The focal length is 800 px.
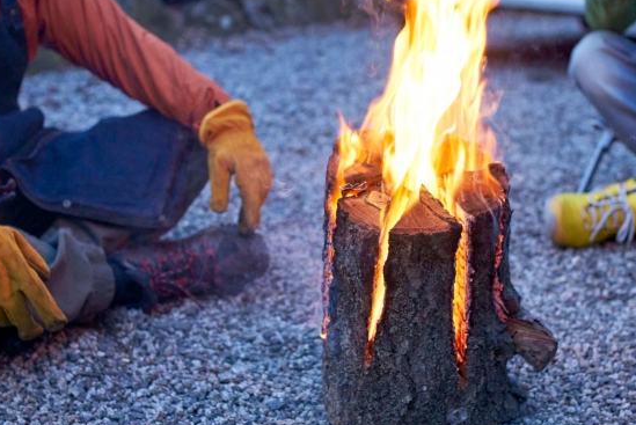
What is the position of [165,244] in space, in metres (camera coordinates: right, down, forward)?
(-0.52, 0.11, 2.72)

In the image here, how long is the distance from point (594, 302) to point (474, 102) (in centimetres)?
97

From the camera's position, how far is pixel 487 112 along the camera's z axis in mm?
2274

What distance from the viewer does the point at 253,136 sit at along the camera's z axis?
2643 mm

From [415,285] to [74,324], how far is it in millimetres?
1190

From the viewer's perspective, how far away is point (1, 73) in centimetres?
246

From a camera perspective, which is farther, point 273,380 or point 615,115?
point 615,115

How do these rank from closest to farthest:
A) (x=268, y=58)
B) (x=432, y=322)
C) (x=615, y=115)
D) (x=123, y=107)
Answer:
(x=432, y=322) → (x=615, y=115) → (x=123, y=107) → (x=268, y=58)

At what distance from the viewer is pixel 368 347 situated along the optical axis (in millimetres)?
1841

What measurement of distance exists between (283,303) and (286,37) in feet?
14.3

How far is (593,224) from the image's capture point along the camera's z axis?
9.78 feet

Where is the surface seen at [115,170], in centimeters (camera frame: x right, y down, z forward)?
(-65, -13, 256)

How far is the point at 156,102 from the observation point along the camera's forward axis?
2.64 m

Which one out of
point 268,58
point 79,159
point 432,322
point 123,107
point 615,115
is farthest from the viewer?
point 268,58

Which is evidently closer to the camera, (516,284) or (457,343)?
(457,343)

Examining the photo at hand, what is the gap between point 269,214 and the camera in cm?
346

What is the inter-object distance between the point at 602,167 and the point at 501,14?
8.72ft

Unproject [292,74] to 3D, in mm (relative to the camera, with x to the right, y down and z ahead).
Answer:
(-177, -961, 5544)

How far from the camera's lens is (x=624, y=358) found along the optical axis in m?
2.31

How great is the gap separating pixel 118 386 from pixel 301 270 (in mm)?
926

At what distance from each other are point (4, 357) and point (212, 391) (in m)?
0.63

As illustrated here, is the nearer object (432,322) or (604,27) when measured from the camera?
(432,322)

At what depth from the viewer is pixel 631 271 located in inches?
112
